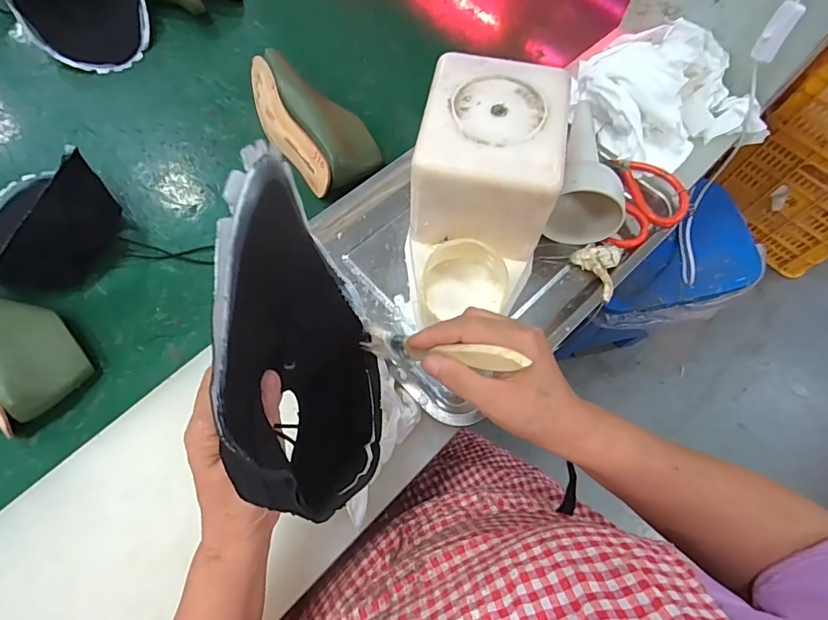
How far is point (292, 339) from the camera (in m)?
0.237
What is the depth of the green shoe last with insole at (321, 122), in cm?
62.4
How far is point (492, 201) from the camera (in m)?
0.369
